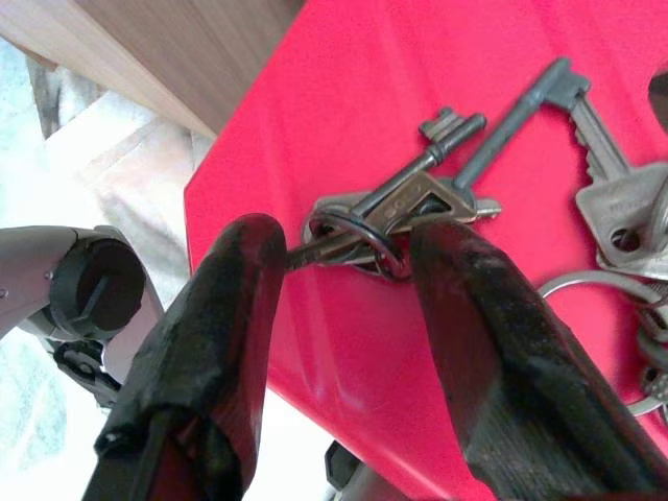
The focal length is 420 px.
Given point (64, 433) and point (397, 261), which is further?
point (64, 433)

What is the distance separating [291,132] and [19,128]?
987 millimetres

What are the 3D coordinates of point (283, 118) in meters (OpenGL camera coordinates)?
(-0.017, 0.043, -0.146)

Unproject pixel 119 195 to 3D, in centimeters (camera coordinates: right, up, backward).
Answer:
(-38.3, 8.5, -75.7)

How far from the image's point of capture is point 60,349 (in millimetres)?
367

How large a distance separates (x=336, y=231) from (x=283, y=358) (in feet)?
0.132

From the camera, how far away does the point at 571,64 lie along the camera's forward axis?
0.114m

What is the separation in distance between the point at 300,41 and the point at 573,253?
11.3 cm

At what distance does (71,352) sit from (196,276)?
37.4 cm

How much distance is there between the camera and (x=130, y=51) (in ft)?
1.252

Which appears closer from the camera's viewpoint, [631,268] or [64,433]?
[631,268]

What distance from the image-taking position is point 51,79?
882 mm

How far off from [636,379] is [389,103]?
9.8cm

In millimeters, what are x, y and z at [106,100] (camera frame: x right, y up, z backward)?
(-442, 280, -825)

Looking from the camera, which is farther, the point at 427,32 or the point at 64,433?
the point at 64,433

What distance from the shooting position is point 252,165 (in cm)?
14.6

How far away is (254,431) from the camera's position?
0.067 m

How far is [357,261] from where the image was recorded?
0.372 ft

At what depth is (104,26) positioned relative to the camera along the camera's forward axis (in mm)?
354

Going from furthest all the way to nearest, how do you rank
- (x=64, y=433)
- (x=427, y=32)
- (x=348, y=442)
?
(x=64, y=433) → (x=427, y=32) → (x=348, y=442)

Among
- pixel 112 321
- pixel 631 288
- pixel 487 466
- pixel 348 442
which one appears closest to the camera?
pixel 487 466

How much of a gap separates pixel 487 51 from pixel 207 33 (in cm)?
39.8

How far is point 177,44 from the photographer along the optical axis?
1.371ft
